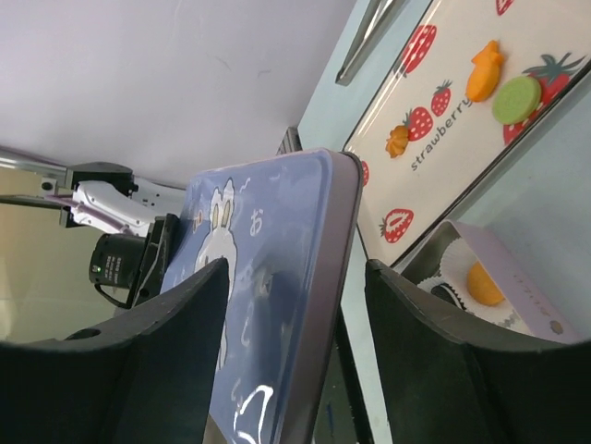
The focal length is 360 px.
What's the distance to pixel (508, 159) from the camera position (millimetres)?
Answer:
337
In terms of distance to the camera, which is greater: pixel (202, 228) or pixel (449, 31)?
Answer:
pixel (449, 31)
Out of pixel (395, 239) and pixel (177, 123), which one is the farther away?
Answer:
pixel (177, 123)
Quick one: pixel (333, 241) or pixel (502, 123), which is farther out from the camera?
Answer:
pixel (502, 123)
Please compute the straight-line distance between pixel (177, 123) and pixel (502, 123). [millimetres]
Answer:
787
